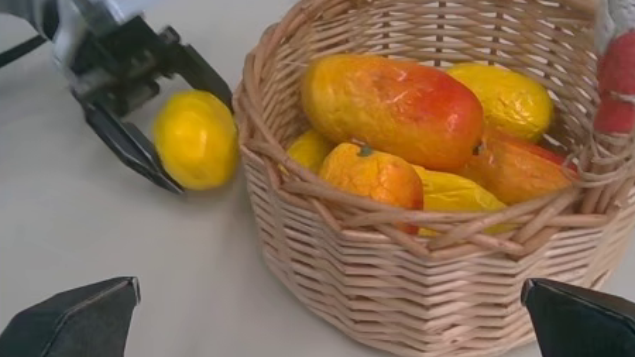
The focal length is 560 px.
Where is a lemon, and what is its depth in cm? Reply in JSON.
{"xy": [195, 134], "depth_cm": 29.9}
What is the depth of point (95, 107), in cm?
31.8
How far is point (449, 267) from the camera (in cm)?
21.2
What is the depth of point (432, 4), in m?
0.322
